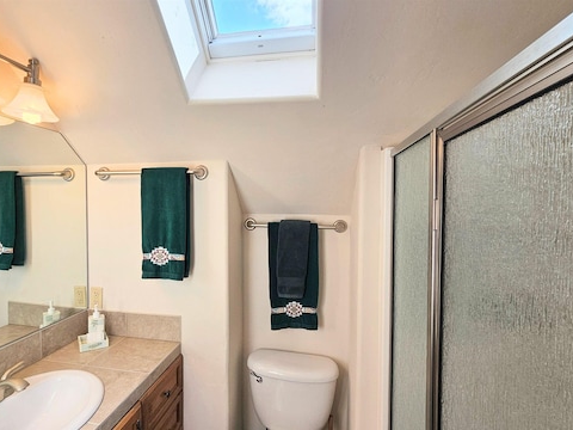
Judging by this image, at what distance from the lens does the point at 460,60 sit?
1042mm

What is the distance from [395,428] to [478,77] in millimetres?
1381

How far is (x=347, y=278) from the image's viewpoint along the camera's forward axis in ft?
6.00

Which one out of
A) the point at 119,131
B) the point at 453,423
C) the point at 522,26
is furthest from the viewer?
the point at 119,131

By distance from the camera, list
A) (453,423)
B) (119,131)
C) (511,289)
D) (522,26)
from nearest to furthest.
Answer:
(511,289), (453,423), (522,26), (119,131)

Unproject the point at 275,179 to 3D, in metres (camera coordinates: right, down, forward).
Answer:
(-0.07, -0.19, 1.56)

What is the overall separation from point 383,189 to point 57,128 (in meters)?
1.56

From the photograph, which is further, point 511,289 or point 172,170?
point 172,170

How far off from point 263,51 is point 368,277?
3.67ft

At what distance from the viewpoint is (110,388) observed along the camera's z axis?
1.06m

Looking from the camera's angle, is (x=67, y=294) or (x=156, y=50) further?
(x=67, y=294)

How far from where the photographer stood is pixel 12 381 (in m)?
0.95

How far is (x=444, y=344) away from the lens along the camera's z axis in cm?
80

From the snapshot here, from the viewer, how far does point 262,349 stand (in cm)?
181

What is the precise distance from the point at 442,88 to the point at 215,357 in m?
1.58

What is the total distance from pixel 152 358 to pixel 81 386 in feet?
1.01

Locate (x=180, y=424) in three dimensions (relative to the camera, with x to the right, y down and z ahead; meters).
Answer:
(-0.57, 1.12, 1.51)

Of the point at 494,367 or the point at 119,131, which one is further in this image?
the point at 119,131

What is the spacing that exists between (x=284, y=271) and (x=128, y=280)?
880mm

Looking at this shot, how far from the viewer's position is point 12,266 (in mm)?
1214

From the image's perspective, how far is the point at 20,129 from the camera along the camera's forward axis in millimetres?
1195

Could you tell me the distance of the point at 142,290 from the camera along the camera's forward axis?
1.53 metres

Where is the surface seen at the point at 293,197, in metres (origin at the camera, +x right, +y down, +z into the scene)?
(0.02, -0.10, 1.68)
